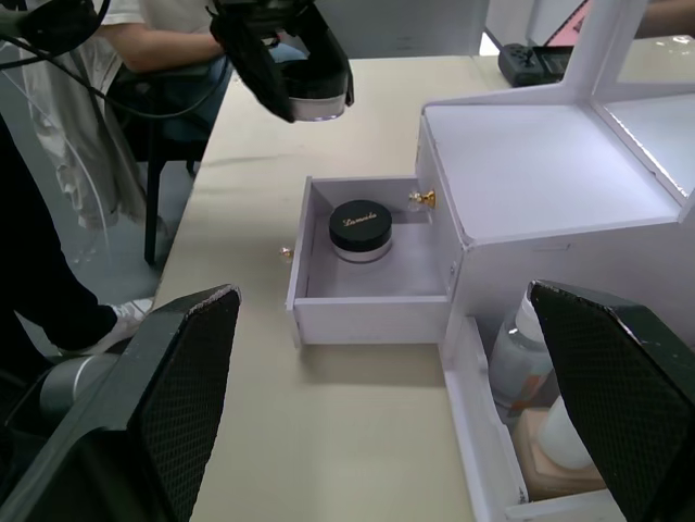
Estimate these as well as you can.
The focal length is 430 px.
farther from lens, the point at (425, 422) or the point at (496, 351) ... the point at (425, 422)
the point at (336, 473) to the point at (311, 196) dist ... 21.6 centimeters
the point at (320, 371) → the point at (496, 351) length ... 12.8 centimeters
